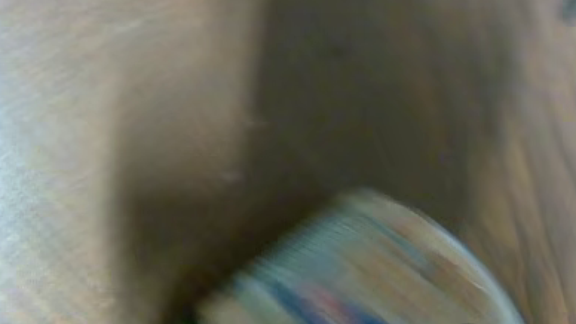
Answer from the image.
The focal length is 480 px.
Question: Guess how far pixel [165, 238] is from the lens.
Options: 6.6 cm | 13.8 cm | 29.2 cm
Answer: 13.8 cm

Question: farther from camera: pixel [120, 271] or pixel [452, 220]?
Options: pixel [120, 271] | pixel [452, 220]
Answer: pixel [452, 220]

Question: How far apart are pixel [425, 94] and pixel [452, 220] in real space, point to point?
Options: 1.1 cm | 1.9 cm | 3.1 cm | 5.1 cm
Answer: 5.1 cm

